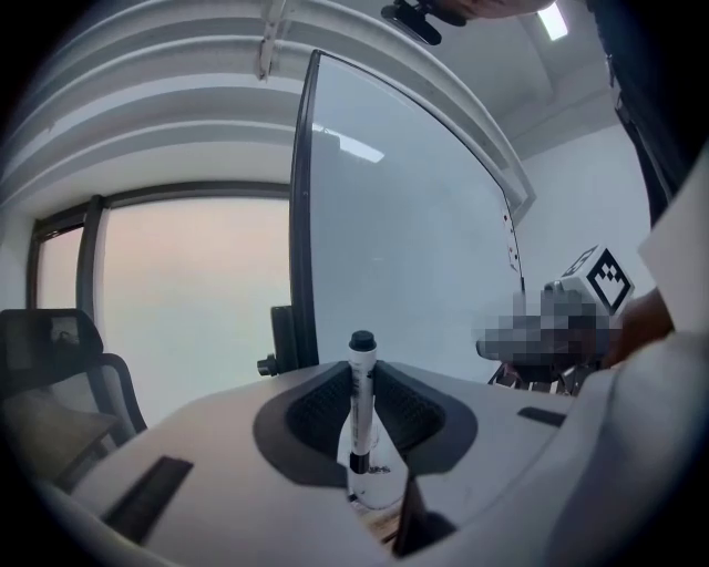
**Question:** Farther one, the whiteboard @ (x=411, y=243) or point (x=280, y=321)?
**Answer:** whiteboard @ (x=411, y=243)

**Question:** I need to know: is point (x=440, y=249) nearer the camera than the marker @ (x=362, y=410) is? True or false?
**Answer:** false

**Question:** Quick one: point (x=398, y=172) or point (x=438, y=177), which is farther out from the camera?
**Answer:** point (x=438, y=177)

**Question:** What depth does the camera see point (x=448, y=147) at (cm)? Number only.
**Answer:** 40.6

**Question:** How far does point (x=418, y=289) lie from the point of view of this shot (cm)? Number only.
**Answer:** 24.4

